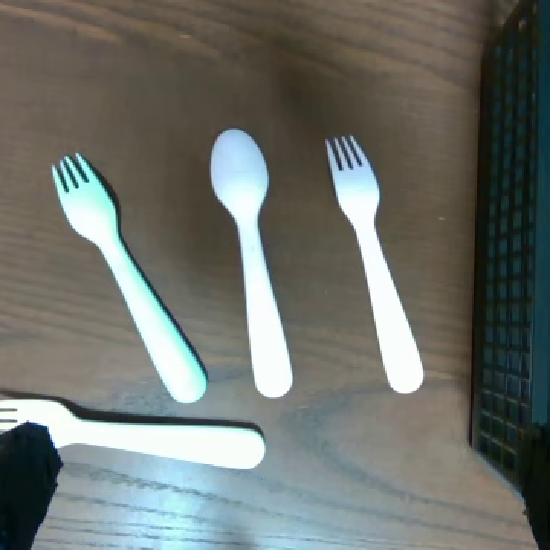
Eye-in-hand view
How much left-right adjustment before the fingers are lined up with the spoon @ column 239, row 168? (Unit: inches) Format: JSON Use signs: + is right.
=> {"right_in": -1.0}
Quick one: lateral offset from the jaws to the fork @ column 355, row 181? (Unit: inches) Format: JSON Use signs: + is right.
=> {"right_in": 1.7}
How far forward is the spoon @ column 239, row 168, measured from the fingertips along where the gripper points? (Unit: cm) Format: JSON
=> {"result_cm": 21.9}
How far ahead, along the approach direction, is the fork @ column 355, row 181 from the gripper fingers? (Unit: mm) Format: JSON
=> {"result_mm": 223}
